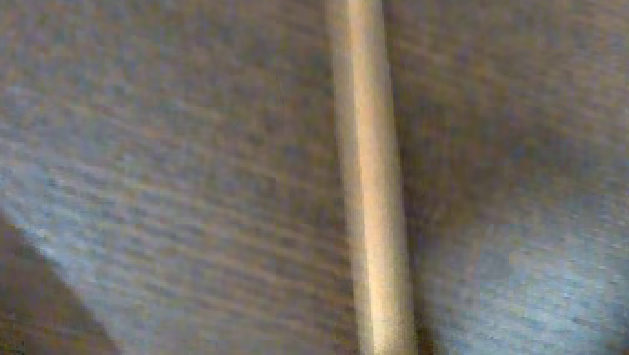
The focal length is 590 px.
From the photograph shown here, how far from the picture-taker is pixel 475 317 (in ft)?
0.298

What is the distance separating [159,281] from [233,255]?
0.013 metres

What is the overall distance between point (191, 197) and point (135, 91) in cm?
1.7

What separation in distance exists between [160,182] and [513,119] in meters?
0.054

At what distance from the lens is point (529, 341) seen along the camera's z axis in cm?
9.0

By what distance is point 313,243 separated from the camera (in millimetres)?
92

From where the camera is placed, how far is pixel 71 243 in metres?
0.097

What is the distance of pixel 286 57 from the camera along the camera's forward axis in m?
0.087

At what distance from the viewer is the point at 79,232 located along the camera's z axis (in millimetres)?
96

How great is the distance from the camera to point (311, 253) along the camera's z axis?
92 mm

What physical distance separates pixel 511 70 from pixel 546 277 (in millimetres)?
32

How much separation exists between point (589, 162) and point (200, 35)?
0.198ft

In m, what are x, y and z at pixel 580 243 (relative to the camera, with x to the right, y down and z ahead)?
(0.041, 0.010, 0.087)

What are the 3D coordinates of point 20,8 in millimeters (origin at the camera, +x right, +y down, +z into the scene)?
(-42, -24, 91)

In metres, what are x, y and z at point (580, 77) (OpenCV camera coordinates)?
(0.039, -0.015, 0.082)

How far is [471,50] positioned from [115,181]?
0.186ft

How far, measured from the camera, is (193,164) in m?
0.092

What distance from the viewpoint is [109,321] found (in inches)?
3.87
